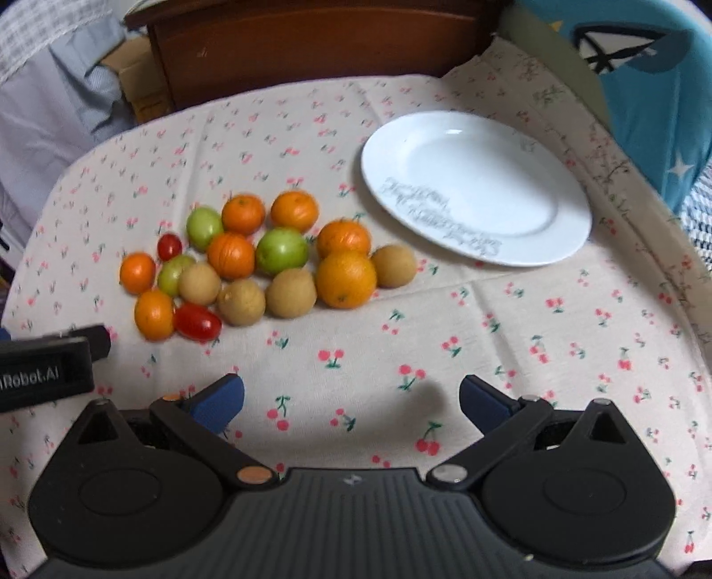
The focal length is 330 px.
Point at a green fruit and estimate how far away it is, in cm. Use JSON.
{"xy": [283, 248], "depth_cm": 18.9}
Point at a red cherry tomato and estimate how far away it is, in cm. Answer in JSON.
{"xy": [194, 322], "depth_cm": 17.2}
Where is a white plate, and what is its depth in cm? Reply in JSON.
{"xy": [471, 184], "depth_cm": 25.2}
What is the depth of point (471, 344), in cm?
18.1
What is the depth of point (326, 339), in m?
0.184
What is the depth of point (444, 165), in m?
0.264
